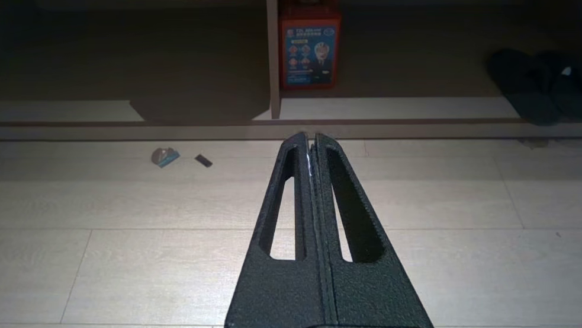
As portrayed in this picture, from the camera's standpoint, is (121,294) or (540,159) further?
(540,159)

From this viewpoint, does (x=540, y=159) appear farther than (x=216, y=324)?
Yes

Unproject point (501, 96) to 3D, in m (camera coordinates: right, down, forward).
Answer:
(0.522, -0.168, 0.968)

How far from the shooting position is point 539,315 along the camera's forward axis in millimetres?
724

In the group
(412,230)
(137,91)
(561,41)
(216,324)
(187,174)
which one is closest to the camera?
(216,324)

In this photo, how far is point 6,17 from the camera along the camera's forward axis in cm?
106.8

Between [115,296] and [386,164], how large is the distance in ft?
2.15

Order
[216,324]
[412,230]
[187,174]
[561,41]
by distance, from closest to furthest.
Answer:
1. [216,324]
2. [412,230]
3. [187,174]
4. [561,41]

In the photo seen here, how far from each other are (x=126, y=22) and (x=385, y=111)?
2.685 ft

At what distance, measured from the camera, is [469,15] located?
46.16 inches

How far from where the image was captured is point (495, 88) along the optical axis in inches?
38.78

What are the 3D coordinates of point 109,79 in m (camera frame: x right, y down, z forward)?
(-0.483, -0.224, 0.999)

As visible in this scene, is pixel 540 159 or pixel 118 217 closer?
pixel 118 217

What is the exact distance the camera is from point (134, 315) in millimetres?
705

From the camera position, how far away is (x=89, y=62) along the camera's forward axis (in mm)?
1037

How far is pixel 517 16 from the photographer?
3.834 ft

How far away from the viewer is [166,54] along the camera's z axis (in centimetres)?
105.8

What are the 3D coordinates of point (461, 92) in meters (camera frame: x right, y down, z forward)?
(0.426, -0.180, 0.976)

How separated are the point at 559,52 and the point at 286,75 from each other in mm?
724

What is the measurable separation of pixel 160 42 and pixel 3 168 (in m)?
0.52

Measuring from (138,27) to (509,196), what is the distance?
1.09m

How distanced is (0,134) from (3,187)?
0.15 metres

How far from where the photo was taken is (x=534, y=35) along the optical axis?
1.12 meters
